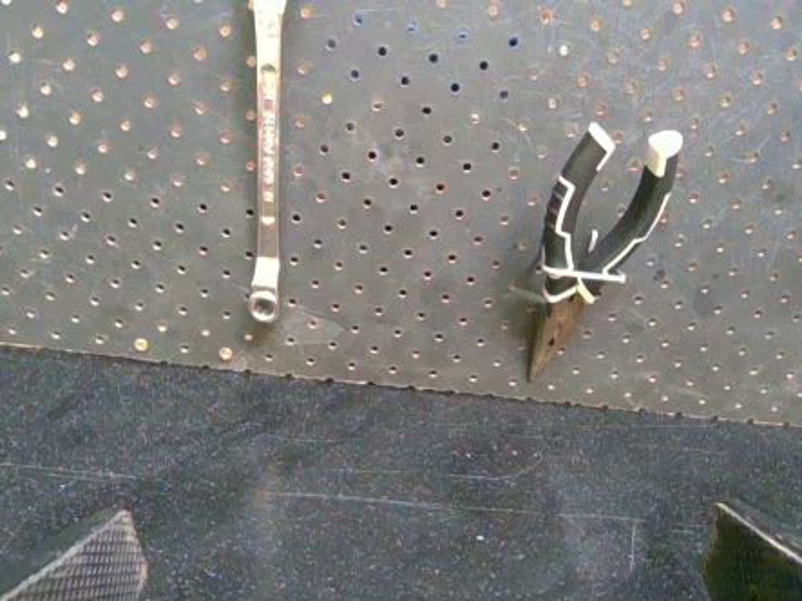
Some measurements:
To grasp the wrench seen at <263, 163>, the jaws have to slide left.
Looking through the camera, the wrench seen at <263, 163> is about 12.2 in away.
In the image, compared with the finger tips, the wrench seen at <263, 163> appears higher.
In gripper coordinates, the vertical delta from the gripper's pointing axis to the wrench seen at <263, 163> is 0.5 in up.
